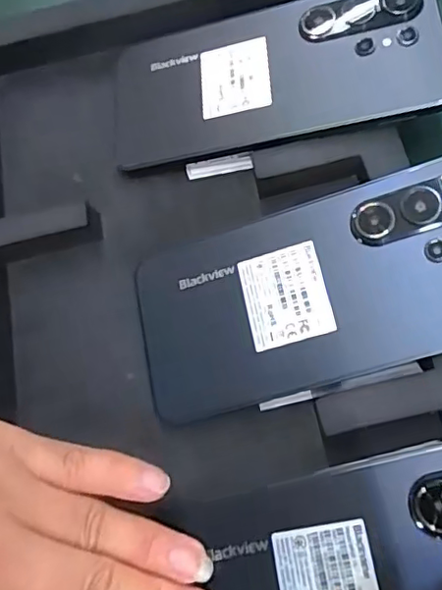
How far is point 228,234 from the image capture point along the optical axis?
258mm

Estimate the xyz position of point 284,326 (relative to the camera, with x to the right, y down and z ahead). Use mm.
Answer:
(27, 13, 238)

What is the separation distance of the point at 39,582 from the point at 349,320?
142 millimetres

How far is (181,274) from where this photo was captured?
0.853ft

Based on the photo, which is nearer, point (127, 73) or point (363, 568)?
point (363, 568)

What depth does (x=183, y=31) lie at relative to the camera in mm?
287

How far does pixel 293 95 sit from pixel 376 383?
5.40 inches

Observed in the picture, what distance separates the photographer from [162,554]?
0.225 m

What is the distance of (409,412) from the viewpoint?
222 mm

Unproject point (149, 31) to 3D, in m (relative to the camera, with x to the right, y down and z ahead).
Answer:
(-0.040, -0.145, 0.298)

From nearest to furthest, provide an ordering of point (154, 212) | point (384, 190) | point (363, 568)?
point (363, 568) < point (384, 190) < point (154, 212)

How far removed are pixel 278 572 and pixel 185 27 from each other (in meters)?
0.257

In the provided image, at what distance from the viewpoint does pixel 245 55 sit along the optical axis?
273 mm

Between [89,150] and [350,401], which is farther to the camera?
[89,150]

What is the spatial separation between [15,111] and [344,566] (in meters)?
0.276

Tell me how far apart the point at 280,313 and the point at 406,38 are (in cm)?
14.0

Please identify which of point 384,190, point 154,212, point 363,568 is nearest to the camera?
point 363,568

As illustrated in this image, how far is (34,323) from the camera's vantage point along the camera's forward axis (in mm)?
285

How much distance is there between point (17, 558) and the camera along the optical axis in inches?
7.98

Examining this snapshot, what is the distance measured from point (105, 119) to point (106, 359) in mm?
128

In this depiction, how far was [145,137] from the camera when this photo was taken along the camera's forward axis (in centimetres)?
28.4

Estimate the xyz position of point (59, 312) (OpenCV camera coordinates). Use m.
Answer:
(-0.078, 0.007, 0.282)
